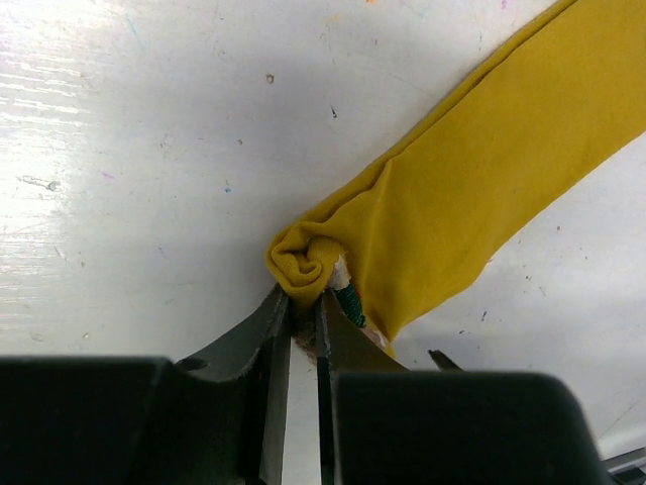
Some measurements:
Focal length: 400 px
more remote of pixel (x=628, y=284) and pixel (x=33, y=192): pixel (x=628, y=284)
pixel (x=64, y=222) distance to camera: 12.4 cm
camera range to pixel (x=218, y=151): 13.3 cm
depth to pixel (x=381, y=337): 18.0 cm
